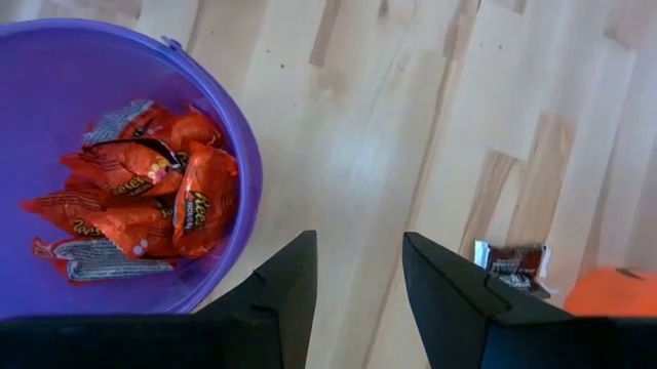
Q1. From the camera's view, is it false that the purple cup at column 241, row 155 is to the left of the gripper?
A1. no

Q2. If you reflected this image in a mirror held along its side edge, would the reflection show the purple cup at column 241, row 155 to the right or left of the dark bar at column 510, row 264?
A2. right

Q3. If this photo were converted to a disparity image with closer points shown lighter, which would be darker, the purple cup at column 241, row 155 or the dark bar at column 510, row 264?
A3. the dark bar

